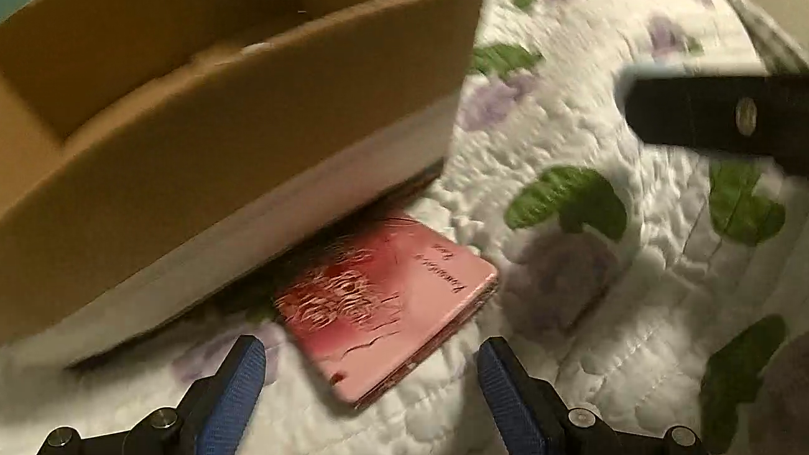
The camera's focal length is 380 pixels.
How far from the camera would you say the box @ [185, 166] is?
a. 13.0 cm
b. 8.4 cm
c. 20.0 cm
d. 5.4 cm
b

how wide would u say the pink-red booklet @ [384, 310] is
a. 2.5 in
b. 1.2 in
a

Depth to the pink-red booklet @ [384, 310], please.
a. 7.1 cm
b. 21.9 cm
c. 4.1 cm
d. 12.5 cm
d

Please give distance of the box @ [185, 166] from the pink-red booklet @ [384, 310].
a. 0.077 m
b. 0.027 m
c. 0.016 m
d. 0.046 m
a

